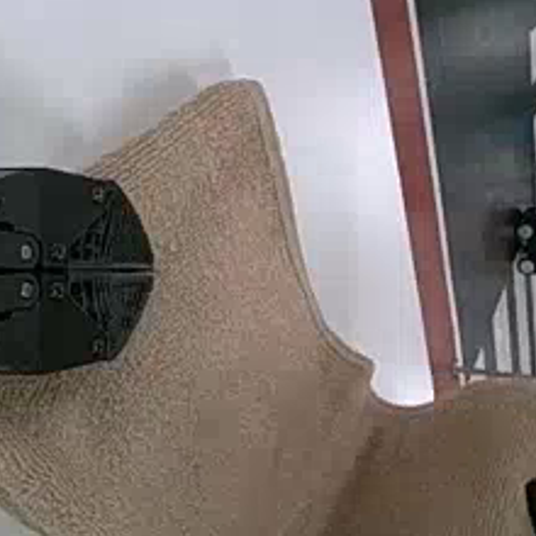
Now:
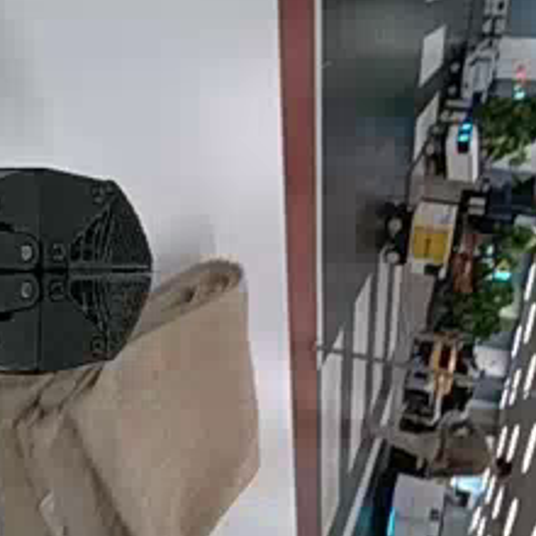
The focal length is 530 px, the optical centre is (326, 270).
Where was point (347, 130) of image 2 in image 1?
[460, 140]
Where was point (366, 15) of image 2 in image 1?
[465, 20]
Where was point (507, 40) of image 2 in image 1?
out of view
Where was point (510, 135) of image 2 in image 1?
out of view
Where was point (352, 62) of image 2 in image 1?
[455, 73]
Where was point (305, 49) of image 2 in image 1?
[406, 65]
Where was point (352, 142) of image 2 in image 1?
[467, 152]
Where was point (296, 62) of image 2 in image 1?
[398, 79]
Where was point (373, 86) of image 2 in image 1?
[482, 91]
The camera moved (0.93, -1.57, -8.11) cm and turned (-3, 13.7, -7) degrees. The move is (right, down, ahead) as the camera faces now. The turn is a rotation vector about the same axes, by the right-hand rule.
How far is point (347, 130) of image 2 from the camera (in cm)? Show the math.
In image 1: (460, 140)
Lens distortion: small
Without the rotation = (460, 140) rotated by (3, -13.7, 7) degrees = (348, 125)
Disparity in y = 125 − 130 = -5 px, too small to triangulate
Estimated depth ≈ 382.2 cm
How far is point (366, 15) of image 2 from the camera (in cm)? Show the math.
In image 1: (465, 20)
Lens distortion: small
Without the rotation = (465, 20) rotated by (3, -13.7, 7) degrees = (368, 7)
Disparity in y = 7 − 15 = -8 px, too small to triangulate
Estimated depth ≈ 386.2 cm
